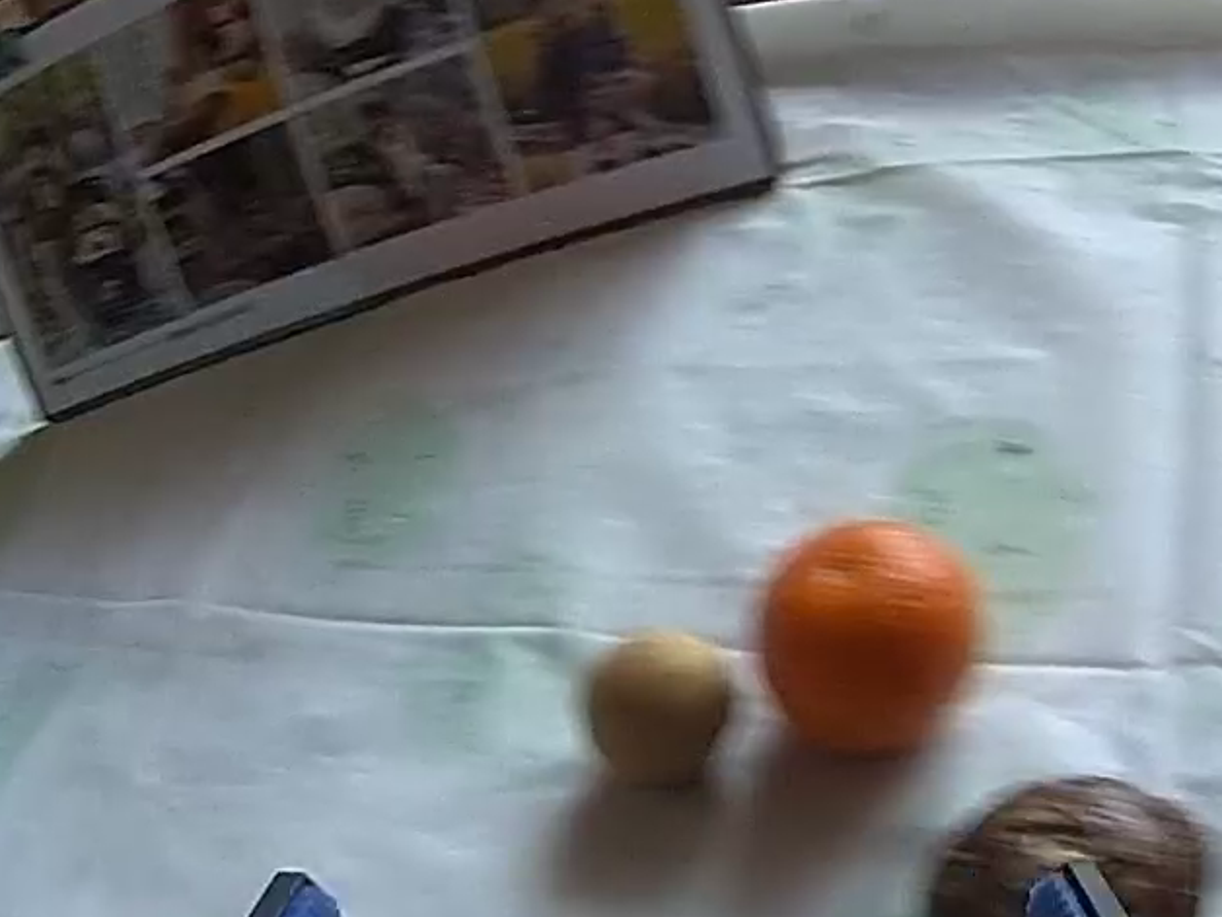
If the arm swaps the places of the dark rough fruit near column 1143, row 840 and the small beige fruit near column 656, row 690, which way does the small beige fruit near column 656, row 690 travel in the image, right or left? Right.
If image x increased to the left instead, would the x of the dark rough fruit near column 1143, row 840 minus the x of the small beige fruit near column 656, row 690 be positive or negative? Negative.
